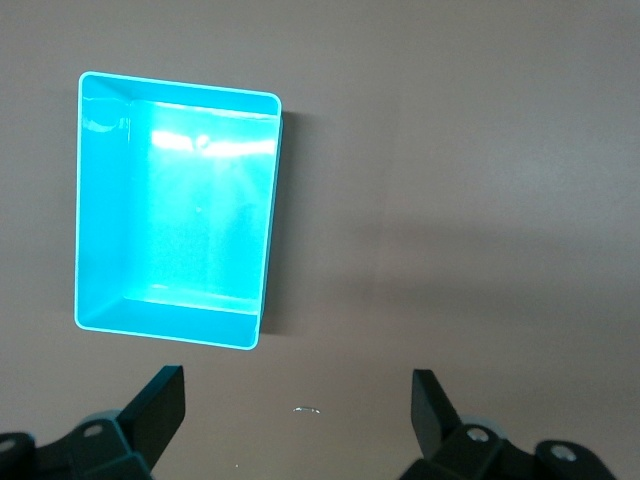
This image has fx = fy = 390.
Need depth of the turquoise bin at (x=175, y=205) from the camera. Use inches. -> 22.6 in
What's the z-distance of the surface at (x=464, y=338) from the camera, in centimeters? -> 60.4 cm
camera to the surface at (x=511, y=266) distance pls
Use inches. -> 23.0 in
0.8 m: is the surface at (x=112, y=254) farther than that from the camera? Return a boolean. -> false
